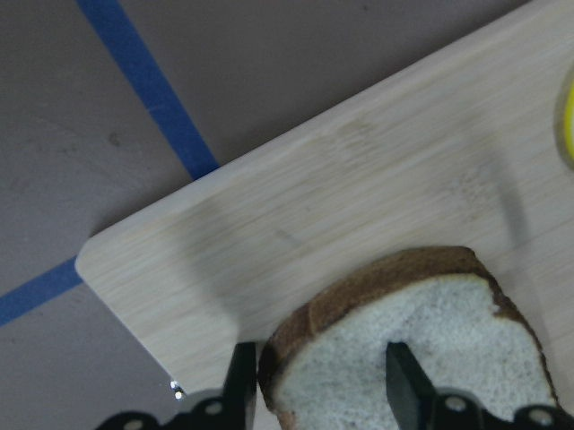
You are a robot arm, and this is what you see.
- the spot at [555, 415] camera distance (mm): 101
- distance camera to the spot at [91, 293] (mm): 150
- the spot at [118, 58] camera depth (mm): 120
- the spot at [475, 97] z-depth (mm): 124
